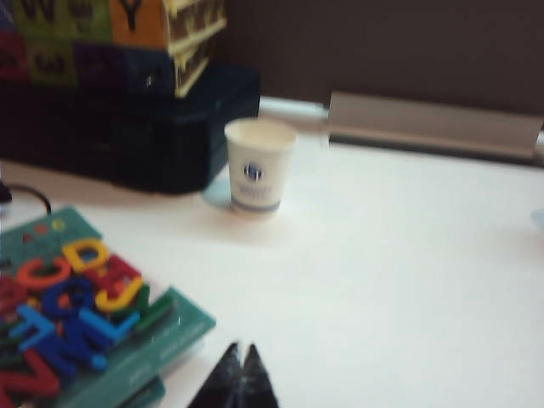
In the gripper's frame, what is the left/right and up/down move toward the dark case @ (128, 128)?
14.8 centimetres left; 4.4 centimetres down
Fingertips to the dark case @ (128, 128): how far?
approx. 35.3 centimetres
